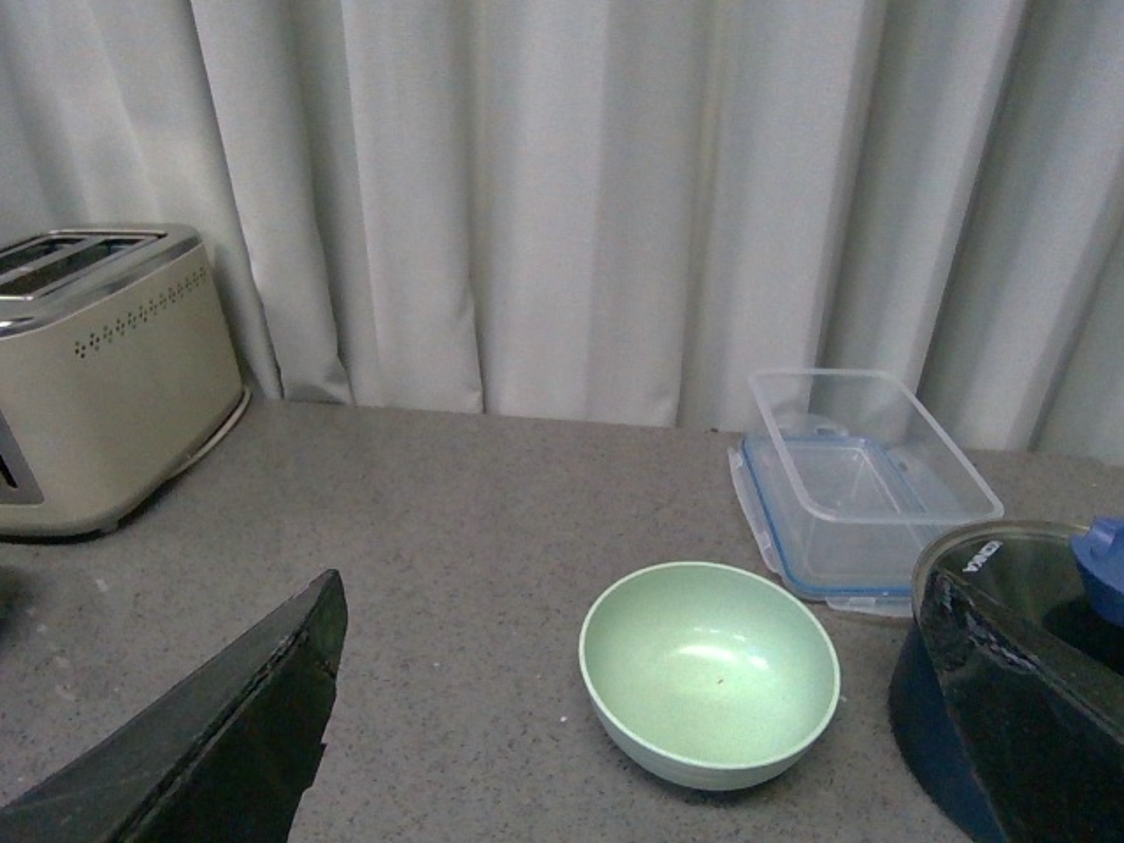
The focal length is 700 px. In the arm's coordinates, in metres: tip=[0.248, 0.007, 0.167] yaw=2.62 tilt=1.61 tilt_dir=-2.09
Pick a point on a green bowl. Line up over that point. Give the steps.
Green bowl: at (708, 668)
Where the gripper would land: below the picture
Gap right in the picture ≈ 0.071 m
Gap up in the picture ≈ 0.225 m
Picture right, in the arm's axes = (cos(yaw), sin(yaw)) = (cos(2.62), sin(2.62)) = (-0.867, 0.498)
Picture up, in the arm's axes = (-sin(yaw), cos(yaw)) = (-0.498, -0.867)
Move = gap right * picture right + gap up * picture up = 0.071 * (-0.867, 0.498) + 0.225 * (-0.498, -0.867) = (-0.174, -0.160) m
New position = tip + move = (0.248, 0.007) + (-0.174, -0.160) = (0.074, -0.153) m
Distance to move = sqrt((-0.174)^2 + (-0.160)^2) = 0.236 m
Lined up before moving (within 0.02 m)? 0.236 >= 0.02, so no
